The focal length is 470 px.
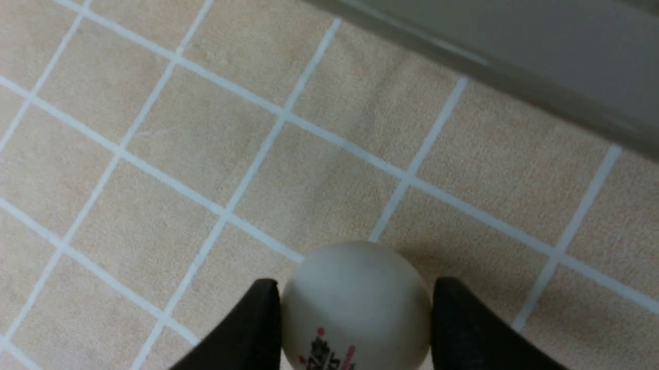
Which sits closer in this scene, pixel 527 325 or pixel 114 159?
pixel 527 325

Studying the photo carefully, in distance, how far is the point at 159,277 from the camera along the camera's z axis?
15.4 centimetres

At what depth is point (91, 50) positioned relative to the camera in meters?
0.177

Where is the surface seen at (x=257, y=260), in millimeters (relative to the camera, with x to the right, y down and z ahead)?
(-26, 21, 149)

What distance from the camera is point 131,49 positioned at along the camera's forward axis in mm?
173

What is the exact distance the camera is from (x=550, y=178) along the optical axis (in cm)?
13.7

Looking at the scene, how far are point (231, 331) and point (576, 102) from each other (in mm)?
116

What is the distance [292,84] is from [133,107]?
0.059 meters

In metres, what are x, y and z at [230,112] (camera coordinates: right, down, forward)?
(-0.037, -0.028, 0.160)

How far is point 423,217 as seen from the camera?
0.142m

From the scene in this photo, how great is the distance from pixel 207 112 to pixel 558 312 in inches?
4.99

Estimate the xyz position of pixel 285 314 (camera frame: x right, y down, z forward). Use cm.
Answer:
(-1.3, 2.9, 11.1)

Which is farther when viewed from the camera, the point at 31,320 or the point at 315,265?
the point at 31,320

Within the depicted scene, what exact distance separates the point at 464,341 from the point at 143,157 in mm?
124

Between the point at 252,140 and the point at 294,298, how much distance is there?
2.60 inches

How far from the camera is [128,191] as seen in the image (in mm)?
162

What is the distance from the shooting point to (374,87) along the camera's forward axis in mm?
152

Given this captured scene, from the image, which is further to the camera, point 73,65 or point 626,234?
point 73,65

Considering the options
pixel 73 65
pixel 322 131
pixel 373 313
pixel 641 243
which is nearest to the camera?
pixel 373 313

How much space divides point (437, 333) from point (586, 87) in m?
0.086

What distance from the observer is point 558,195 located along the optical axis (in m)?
0.135

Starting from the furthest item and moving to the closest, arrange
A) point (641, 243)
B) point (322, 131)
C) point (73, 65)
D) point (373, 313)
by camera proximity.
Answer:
1. point (73, 65)
2. point (322, 131)
3. point (641, 243)
4. point (373, 313)

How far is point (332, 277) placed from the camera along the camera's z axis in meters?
0.108
